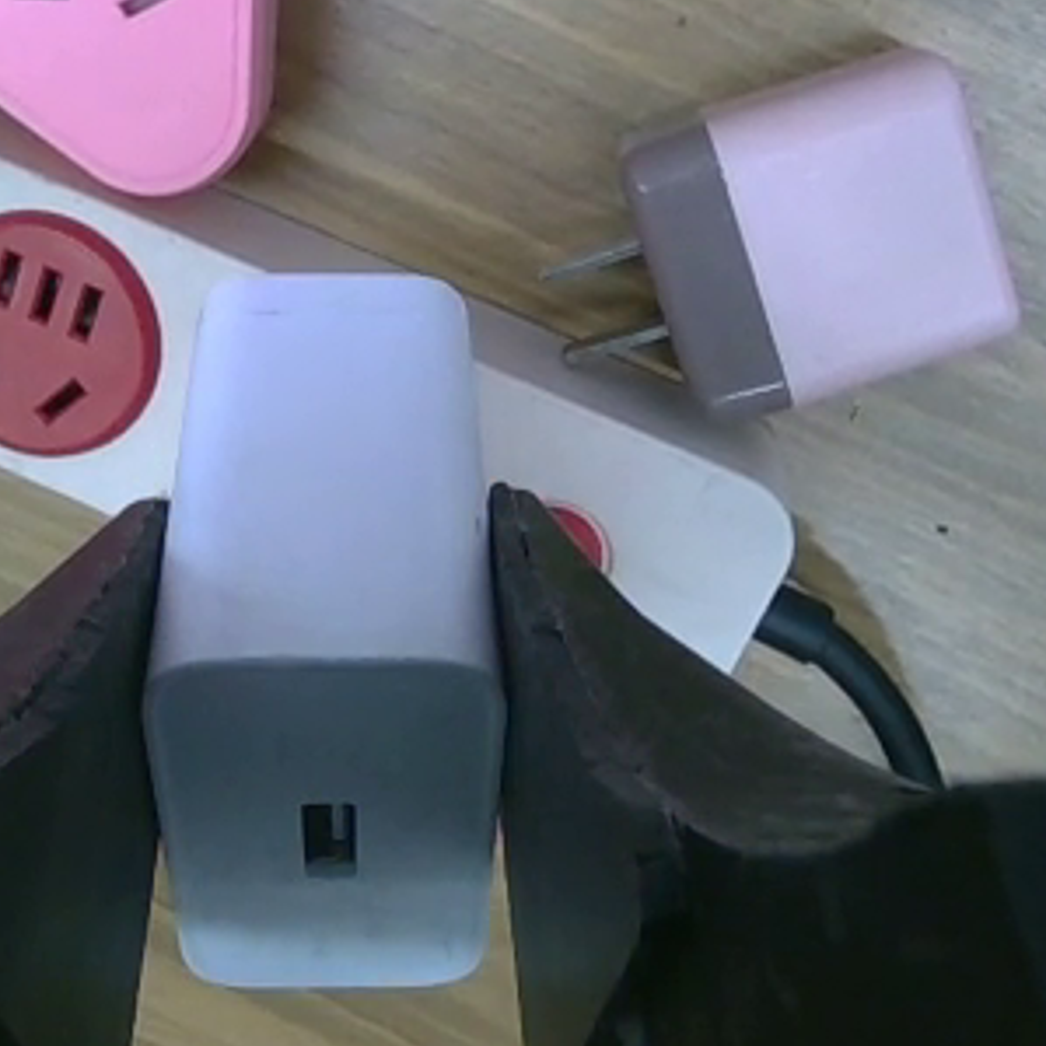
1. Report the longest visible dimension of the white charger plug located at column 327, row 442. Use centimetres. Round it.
8
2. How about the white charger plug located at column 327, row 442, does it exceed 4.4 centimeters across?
No
